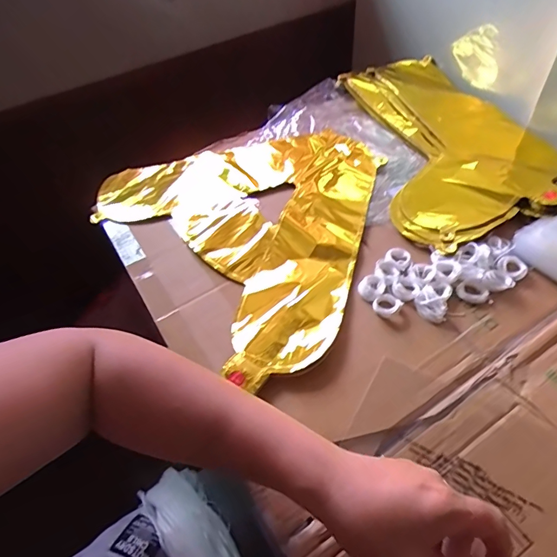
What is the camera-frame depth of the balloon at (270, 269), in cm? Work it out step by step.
Edges: (89, 219), (365, 217)
Actual size across the line of sight ~ 35.0 cm
Size in the image = sqrt((365 - 89)**2 + (219 - 217)**2) = 276 px
Focal length ~ 430 px
Distance = focal length * actual size / size in the image = 430 * 35.0 / 276 = 54.5 cm
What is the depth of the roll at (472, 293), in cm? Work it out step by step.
Edges: (456, 287), (489, 298)
Actual size across the line of sight ~ 3.6 cm
Size in the image = sqrt((489 - 456)**2 + (298 - 287)**2) = 35 px
Distance = focal length * actual size / size in the image = 430 * 3.6 / 35 = 44.2 cm
